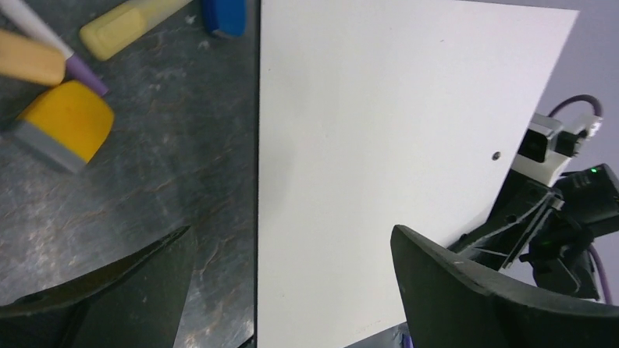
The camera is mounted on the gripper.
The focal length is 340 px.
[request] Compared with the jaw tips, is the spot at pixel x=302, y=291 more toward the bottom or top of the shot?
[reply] bottom
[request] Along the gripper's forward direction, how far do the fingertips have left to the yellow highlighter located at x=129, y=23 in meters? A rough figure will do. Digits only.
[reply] 0.17
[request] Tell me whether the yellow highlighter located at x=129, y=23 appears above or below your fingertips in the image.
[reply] above
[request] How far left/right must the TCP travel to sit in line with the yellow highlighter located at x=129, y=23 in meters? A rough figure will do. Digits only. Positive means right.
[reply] -0.12
